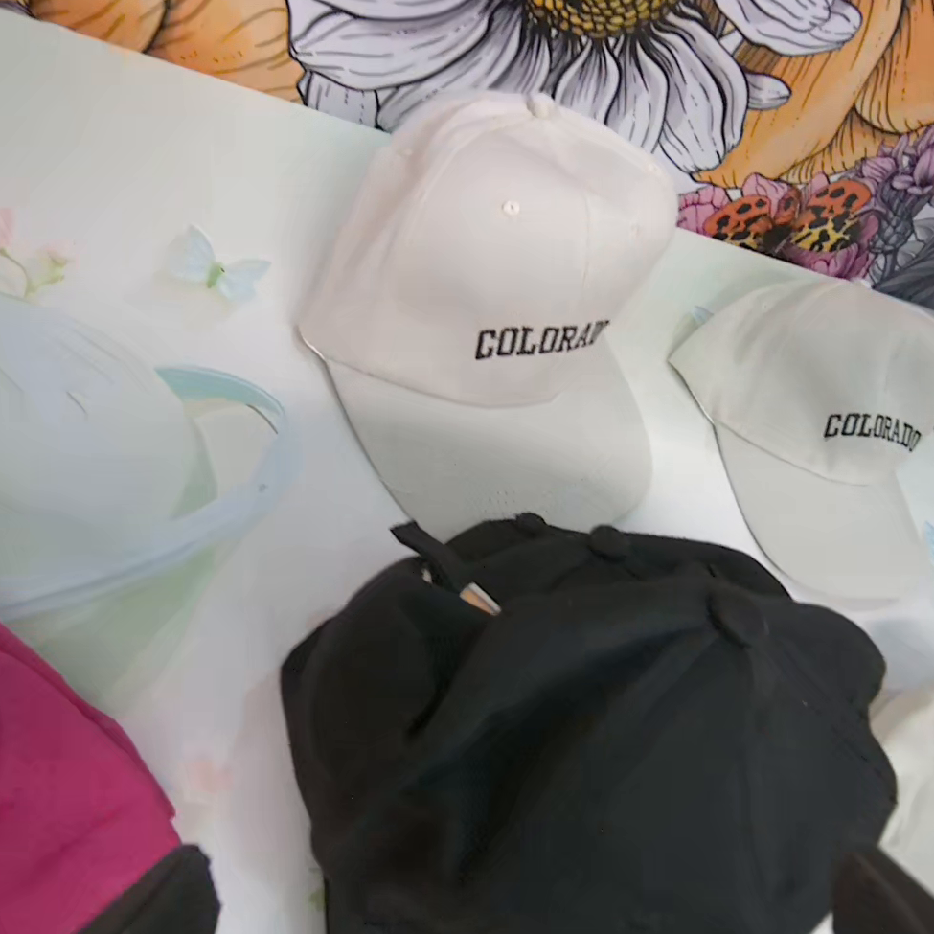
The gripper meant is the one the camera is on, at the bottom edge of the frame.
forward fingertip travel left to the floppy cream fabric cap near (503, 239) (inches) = 9.8
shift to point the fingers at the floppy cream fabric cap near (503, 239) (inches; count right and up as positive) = (-0.5, 2.4)
